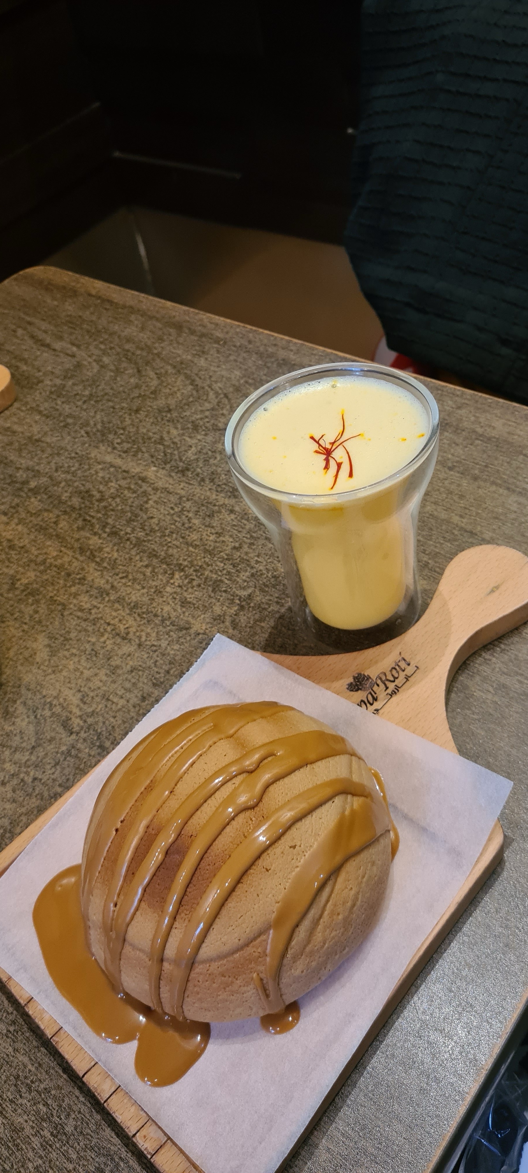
The 3D distance between the double-walled glass cup at [345, 527] and the frothy yellow drink at [330, 469] comes to 0.9 inches.
The double-walled glass cup lies at roughly 14.3 inches from the camera.
Going straight from the spot at [333, 978] to the round domed bun at [234, 861] covers 2.2 inches.
The round domed bun at [234, 861] appears at a camera distance of 11.6 inches.
The range from the camera to the frothy yellow drink is 14.2 inches.
